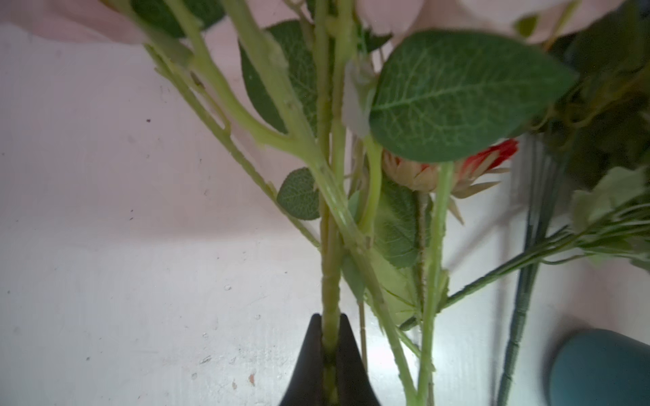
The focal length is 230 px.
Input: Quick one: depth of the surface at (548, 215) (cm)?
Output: Roughly 17.3 centimetres from the viewpoint.
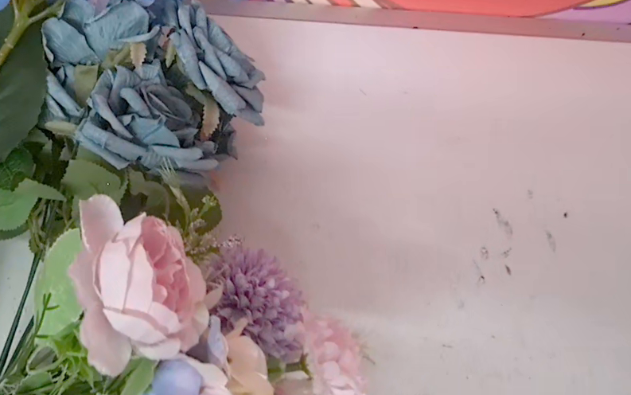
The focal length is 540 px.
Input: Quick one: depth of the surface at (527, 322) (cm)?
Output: Roughly 37.1 centimetres from the viewpoint.
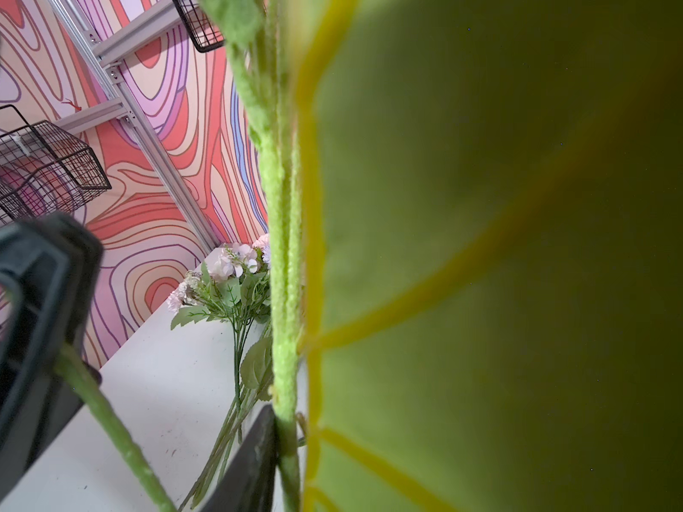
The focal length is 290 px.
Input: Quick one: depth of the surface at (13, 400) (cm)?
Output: Roughly 6.5 centimetres from the viewpoint.
